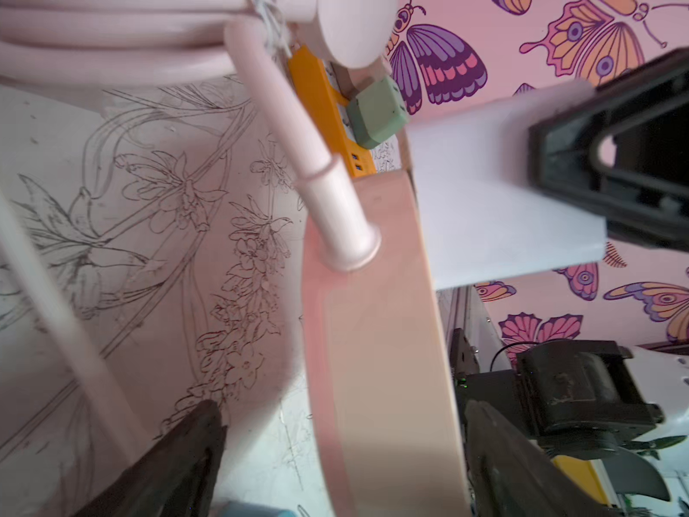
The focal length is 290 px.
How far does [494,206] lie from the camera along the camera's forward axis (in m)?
0.07

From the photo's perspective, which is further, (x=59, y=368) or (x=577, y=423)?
(x=577, y=423)

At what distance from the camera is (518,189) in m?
0.07

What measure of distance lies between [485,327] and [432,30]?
0.48 metres

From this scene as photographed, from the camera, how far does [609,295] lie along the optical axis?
0.50 metres

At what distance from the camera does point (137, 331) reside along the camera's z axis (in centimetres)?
11.2

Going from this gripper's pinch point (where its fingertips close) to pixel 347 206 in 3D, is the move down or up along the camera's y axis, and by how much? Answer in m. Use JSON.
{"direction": "up", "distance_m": 0.059}

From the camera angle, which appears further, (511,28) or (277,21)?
(511,28)

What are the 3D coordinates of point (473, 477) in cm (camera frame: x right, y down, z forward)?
(3.8, 5.9, 8.5)

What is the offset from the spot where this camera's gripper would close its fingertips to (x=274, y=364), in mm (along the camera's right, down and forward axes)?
(-38, 4, 59)

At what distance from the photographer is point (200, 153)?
157mm

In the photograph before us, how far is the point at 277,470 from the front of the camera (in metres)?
0.14

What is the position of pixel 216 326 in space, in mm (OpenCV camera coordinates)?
(-60, 29, 137)

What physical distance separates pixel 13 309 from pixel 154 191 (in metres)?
0.06

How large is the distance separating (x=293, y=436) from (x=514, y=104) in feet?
0.53

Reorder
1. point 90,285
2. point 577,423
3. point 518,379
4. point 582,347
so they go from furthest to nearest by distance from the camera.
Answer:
point 518,379, point 582,347, point 577,423, point 90,285

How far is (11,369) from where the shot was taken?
8.4cm

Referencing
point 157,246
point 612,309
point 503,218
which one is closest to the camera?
point 503,218

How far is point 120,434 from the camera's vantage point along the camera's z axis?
99mm

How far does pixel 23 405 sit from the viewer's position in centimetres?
8.4

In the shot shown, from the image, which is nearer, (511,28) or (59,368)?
(59,368)

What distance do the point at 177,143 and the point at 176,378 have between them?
0.11 meters

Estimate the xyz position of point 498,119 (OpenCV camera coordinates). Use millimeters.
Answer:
(39, -33, 72)

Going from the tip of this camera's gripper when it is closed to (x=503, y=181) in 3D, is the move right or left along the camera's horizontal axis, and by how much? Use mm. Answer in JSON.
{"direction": "right", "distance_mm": 40}

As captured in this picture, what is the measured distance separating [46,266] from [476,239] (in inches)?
5.33

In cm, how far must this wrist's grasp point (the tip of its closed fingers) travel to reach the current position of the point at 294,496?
7.9

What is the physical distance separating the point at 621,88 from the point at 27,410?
0.560 ft
